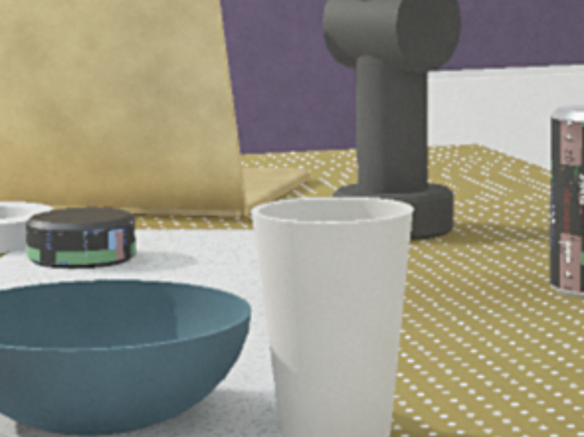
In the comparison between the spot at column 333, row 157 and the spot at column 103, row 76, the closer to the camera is the spot at column 103, row 76.
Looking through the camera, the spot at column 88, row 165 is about 1.42 m away.
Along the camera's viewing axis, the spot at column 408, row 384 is 0.88 m out.
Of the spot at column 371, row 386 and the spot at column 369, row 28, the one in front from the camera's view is the spot at column 371, row 386.
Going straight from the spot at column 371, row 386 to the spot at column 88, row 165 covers 0.71 m.
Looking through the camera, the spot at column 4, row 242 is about 1.26 m away.
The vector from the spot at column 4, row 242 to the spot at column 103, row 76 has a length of 0.19 m.
